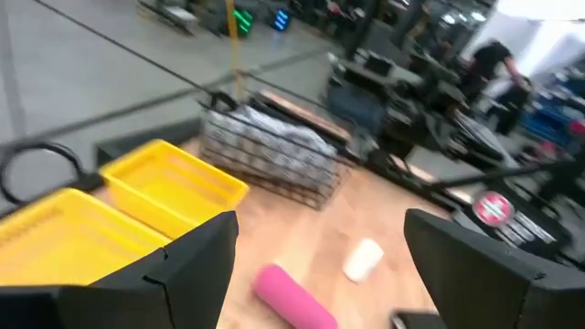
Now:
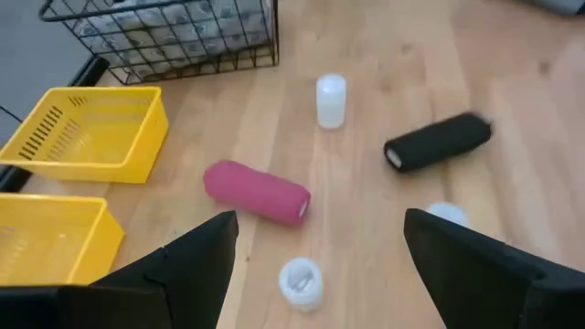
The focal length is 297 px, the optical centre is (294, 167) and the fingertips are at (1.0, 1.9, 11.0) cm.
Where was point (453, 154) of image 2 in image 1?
out of view
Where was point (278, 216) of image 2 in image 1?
out of view
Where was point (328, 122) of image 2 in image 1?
[354, 273]
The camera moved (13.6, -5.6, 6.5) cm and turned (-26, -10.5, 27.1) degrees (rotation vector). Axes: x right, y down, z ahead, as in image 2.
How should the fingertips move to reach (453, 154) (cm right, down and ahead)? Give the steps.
In image 1: out of view, so can't triangulate
Depth ≈ 29.8 cm
Right of the camera = (x - centre x) · depth / focal length = (453 - 294) · 29.8 / 297 = 16.0 cm
Down from the camera = (y - centre y) · depth / focal length = (154 - 167) · 29.8 / 297 = -1.3 cm
From the fingertips = (right, down, depth) - fingertips = (16.0, -1.3, 29.8) - (1.0, 1.9, 11.0) = (15.0, -3.2, 18.8) cm
If I closed now, would that point be between the fingertips? no
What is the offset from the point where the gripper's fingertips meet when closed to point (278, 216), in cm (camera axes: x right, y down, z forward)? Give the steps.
In image 1: out of view, so can't triangulate
Depth ≈ 27.4 cm
Right of the camera = (x - centre x) · depth / focal length = (278 - 294) · 27.4 / 297 = -1.5 cm
Down from the camera = (y - centre y) · depth / focal length = (216 - 167) · 27.4 / 297 = 4.5 cm
From the fingertips = (right, down, depth) - fingertips = (-1.5, 4.5, 27.4) - (1.0, 1.9, 11.0) = (-2.5, 2.6, 16.4) cm
If I closed now, would that point be between the fingertips? no
